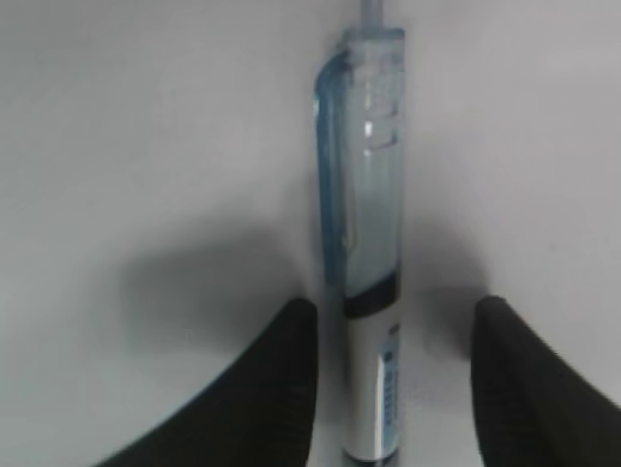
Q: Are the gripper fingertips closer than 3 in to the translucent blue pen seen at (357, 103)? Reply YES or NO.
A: YES.
